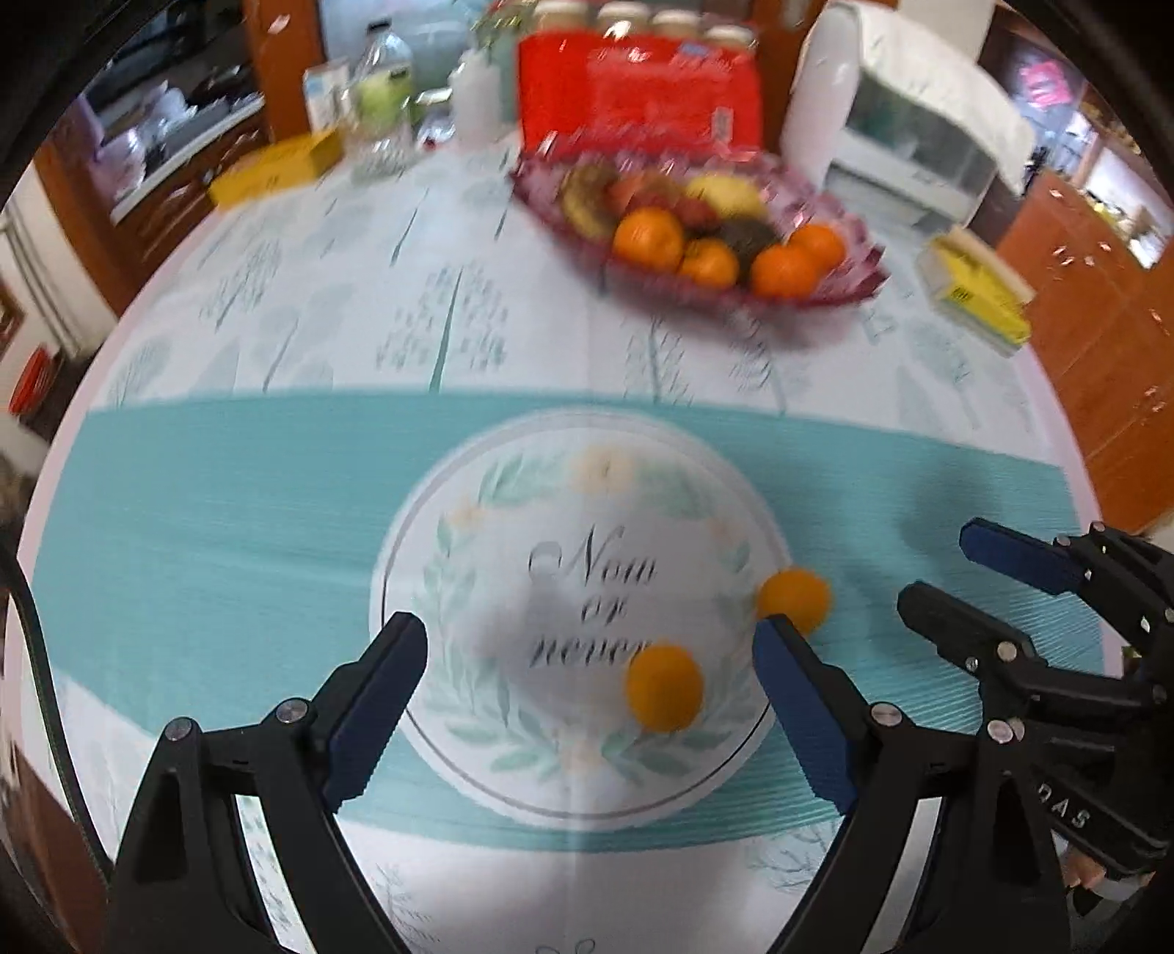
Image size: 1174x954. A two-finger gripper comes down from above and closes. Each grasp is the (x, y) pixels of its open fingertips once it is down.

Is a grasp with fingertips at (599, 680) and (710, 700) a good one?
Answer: Yes

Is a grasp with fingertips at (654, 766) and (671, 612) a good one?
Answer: Yes

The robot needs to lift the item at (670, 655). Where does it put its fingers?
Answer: [[652, 625], [663, 752]]

